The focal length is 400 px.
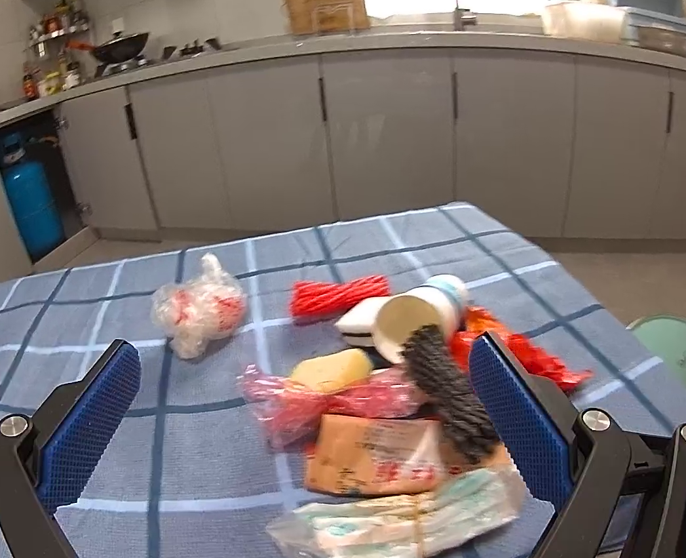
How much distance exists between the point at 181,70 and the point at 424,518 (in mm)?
1520

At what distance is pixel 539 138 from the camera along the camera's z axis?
1178mm

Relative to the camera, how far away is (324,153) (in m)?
1.357

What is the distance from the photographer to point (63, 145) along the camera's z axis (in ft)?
5.014

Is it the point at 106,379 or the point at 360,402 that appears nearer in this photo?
the point at 106,379

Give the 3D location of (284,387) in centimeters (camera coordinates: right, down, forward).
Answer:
(-4.2, 8.1, 29.0)

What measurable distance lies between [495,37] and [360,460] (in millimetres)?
1233

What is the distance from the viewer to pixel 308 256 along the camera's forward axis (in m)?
0.562

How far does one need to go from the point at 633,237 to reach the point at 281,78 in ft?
4.795

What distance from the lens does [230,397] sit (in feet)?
1.178

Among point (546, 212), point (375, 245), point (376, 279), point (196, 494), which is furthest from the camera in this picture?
point (546, 212)

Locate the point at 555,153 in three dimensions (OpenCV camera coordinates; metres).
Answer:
(0.735, -0.395, 1.192)

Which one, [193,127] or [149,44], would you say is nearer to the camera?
[193,127]

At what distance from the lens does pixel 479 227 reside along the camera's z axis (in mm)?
602

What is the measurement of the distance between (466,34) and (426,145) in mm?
397

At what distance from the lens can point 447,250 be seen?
55.3 centimetres

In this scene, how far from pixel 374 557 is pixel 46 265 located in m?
1.951

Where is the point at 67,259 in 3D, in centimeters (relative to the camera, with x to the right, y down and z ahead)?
(-134.6, -5.5, 165.7)

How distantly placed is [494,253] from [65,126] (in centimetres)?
189.1

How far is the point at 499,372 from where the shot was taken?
0.099 meters

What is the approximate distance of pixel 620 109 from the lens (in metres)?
1.048

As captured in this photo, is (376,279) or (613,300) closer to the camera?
(376,279)

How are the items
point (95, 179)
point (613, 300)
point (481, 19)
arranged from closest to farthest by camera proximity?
point (613, 300), point (481, 19), point (95, 179)
